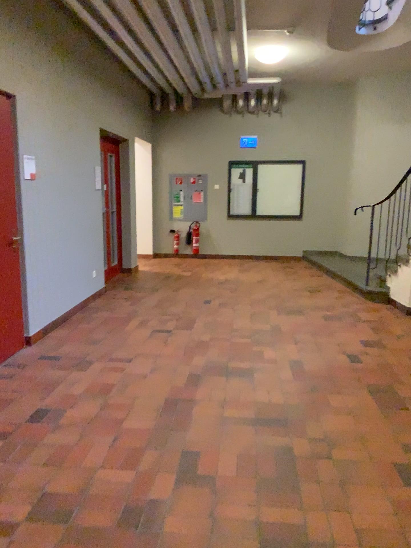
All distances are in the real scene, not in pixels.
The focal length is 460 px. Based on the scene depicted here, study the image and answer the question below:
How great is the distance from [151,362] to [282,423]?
1371 mm

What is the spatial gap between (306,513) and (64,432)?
1443 mm

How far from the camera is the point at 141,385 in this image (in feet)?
11.0

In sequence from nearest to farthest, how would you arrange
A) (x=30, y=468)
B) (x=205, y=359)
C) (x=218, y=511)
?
(x=218, y=511) < (x=30, y=468) < (x=205, y=359)

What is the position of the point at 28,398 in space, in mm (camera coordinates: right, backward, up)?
(-1213, -3123, -893)

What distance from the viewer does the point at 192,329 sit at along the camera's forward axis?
4.72 m

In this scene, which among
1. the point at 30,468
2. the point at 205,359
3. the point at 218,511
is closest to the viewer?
the point at 218,511

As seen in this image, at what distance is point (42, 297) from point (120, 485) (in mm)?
2631

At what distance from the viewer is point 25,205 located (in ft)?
13.4

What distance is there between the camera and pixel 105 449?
2.51m

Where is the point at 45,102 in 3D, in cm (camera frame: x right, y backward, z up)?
(-154, -440, 160)

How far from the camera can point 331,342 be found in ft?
14.3

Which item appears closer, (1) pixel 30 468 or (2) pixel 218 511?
(2) pixel 218 511

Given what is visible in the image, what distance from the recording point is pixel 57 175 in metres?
4.72

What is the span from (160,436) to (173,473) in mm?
359

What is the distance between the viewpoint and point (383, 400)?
316 cm

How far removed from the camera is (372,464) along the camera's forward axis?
2.40 meters

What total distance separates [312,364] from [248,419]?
115 centimetres

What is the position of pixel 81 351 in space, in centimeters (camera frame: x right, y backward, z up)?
(-110, -404, -74)

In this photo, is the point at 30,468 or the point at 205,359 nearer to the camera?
the point at 30,468

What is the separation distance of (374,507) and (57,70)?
4.62m

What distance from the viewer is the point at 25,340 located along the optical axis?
412cm
